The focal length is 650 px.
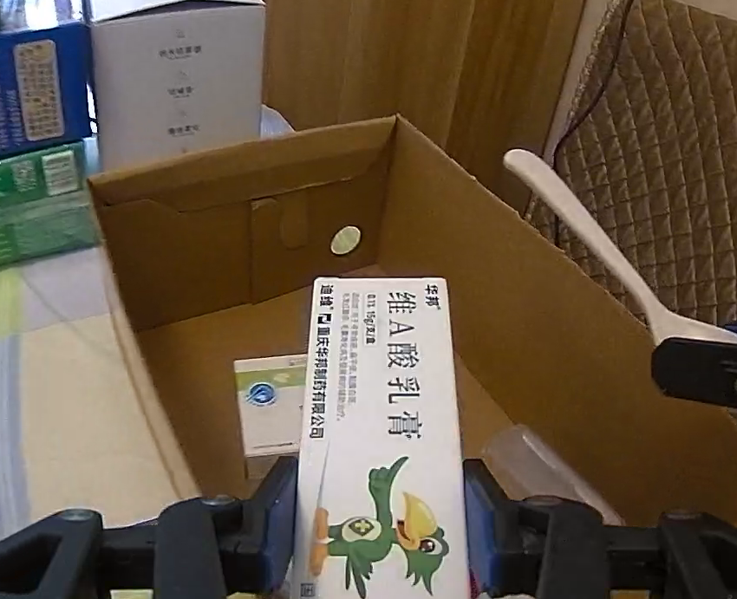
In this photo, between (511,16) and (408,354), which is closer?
(408,354)

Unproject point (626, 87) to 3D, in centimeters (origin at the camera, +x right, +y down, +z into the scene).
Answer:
(32.2, -26.9, 73.7)

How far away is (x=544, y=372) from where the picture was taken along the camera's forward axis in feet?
1.188

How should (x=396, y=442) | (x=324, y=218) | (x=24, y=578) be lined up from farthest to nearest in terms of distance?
(x=324, y=218), (x=396, y=442), (x=24, y=578)

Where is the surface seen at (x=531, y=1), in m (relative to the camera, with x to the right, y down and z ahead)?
(0.216, -0.400, 0.782)

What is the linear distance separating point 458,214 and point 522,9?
1.753ft

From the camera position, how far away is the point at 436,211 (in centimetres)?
41.3

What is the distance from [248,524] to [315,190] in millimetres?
335

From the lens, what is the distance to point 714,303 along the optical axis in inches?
26.35

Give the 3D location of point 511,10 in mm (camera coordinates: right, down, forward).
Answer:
(187, -381, 779)

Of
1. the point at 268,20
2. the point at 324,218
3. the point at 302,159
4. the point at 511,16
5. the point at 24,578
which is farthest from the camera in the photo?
the point at 511,16

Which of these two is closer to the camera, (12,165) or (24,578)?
(24,578)

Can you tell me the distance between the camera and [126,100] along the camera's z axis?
1.444ft

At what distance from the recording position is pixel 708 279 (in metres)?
0.675

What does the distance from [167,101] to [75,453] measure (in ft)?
0.869

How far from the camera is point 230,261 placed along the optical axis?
425 mm

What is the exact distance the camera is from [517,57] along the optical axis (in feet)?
2.738

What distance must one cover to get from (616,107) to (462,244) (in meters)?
0.484

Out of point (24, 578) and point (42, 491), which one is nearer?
point (24, 578)

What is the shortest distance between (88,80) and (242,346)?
0.219 metres

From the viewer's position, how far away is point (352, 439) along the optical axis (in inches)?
5.73

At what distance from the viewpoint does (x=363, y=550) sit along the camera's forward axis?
4.98 inches

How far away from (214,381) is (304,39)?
434 mm
